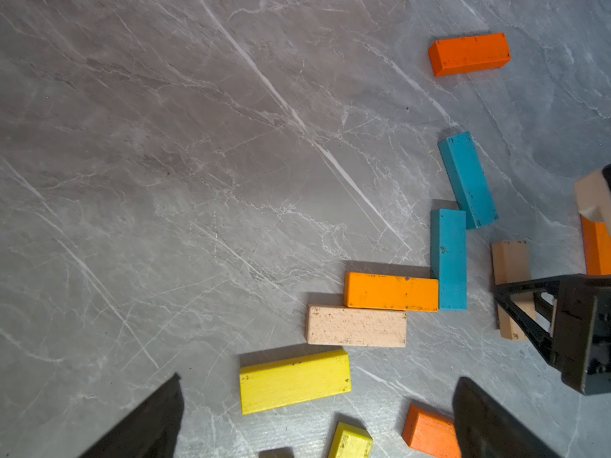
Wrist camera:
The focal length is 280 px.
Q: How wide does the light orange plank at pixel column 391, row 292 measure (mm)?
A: It's about 27 millimeters across.
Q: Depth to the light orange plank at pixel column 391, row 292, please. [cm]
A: Its depth is about 24.3 centimeters.
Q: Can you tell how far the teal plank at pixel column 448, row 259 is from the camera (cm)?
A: Roughly 25.9 centimeters from the viewpoint.
